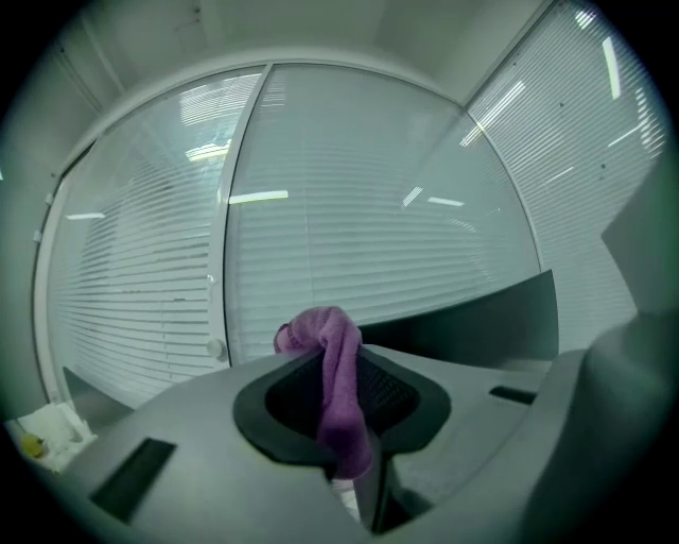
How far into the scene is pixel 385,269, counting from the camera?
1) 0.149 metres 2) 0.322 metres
2)
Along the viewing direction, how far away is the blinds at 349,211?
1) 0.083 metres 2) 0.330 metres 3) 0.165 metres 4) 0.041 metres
2)
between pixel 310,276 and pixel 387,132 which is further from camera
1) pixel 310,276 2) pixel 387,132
2)
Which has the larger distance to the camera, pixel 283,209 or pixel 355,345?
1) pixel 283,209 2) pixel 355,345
1)
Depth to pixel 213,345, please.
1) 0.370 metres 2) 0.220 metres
2)
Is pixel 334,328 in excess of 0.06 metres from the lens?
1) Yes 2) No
1)
